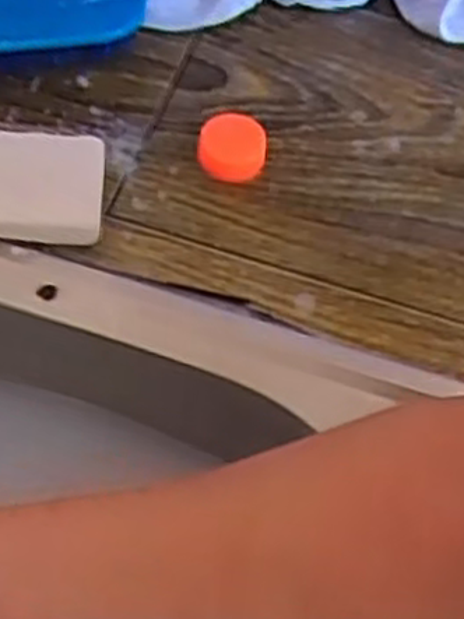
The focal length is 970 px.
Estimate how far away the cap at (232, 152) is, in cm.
45.5
